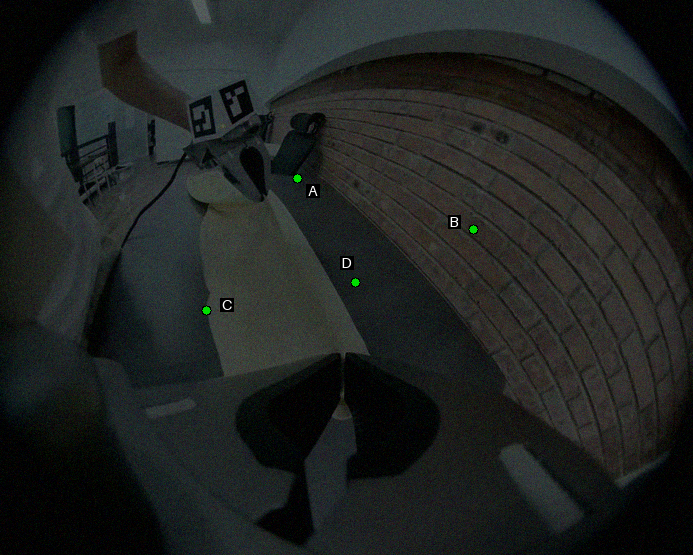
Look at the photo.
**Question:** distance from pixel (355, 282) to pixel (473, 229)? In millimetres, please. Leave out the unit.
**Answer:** 332

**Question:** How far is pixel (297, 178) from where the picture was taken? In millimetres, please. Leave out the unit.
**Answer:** 788

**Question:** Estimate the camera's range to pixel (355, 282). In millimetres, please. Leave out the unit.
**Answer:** 371

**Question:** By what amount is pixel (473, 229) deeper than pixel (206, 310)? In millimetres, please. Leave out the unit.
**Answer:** 132

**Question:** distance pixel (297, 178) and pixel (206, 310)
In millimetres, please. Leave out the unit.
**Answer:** 806

